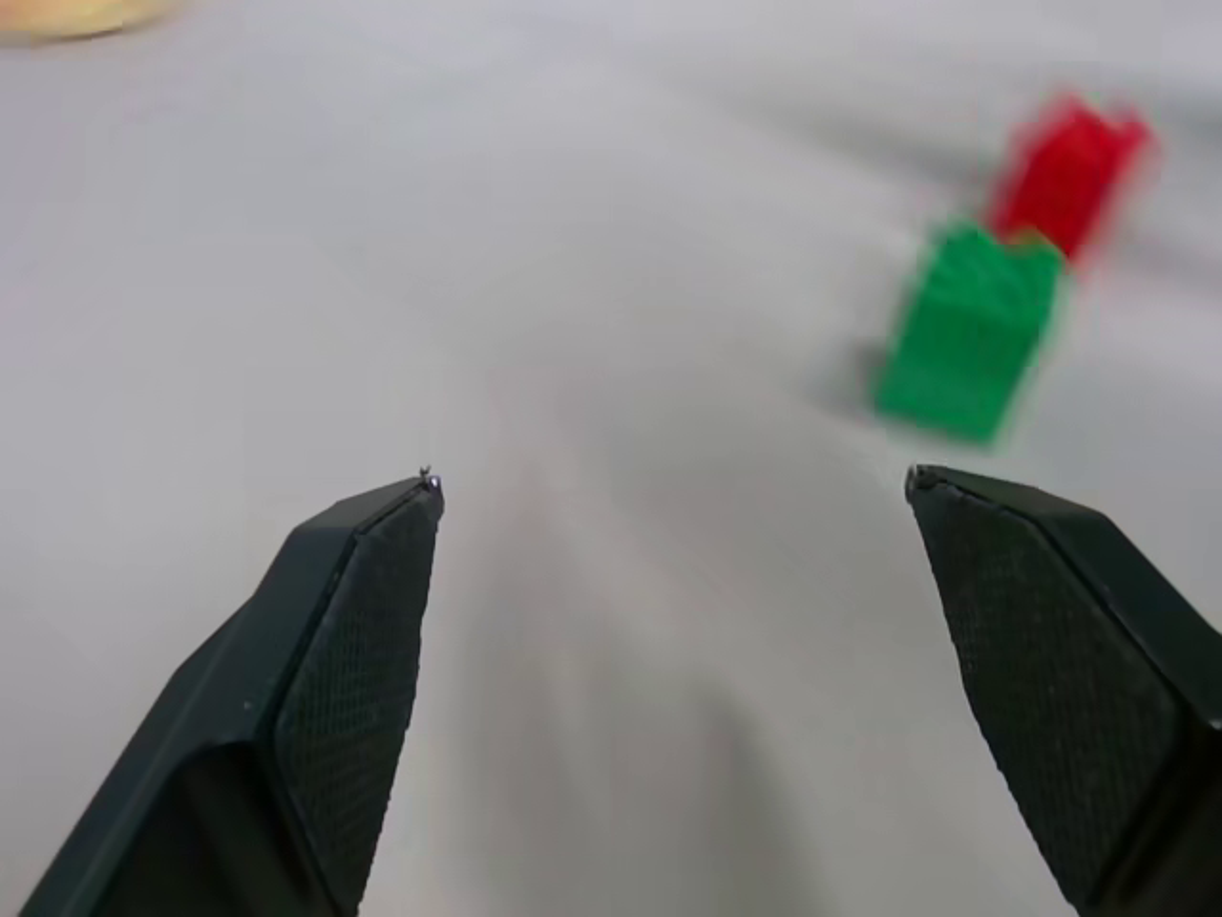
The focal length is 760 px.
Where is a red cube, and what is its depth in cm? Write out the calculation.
Position in the image: (1066, 170)
Edge pixels: (1016, 144), (1115, 205)
Span in pixels = sqrt((1115 - 1016)^2 + (205 - 144)^2) = 116 px
Real span ≈ 3.3 cm
Depth = focal length * real span / span in pixels = 760 * 3.3 / 116 = 21.6 cm
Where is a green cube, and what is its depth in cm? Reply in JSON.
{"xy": [967, 335], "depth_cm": 16.8}
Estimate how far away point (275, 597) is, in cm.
6.7
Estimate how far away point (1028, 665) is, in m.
0.074
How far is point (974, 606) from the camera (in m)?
0.085
